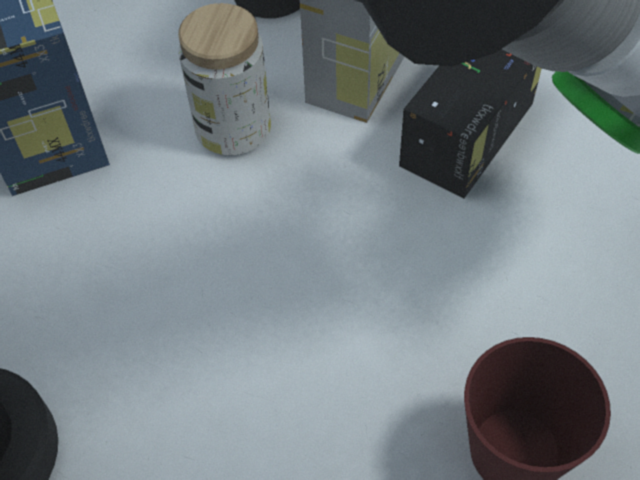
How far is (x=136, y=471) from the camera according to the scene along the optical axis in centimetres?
63.4

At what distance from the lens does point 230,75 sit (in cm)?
70.4

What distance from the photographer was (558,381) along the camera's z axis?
60.6 cm

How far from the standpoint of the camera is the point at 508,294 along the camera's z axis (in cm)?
70.6

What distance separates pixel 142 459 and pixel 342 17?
371 millimetres

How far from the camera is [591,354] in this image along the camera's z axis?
67.6cm

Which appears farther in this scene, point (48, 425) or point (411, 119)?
point (411, 119)

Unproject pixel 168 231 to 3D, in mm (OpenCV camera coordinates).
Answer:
(-126, -7, 747)

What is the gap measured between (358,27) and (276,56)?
157 mm

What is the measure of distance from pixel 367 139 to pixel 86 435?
34.5cm

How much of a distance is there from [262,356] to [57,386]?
0.154m

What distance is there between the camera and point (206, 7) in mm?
720

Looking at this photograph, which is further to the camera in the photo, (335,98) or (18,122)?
(335,98)

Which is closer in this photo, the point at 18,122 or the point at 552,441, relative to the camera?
the point at 552,441

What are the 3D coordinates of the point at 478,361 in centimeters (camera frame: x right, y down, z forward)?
(10.2, 7.8, 58.0)

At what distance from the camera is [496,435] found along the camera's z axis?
63.8 centimetres

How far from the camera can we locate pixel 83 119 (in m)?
0.732
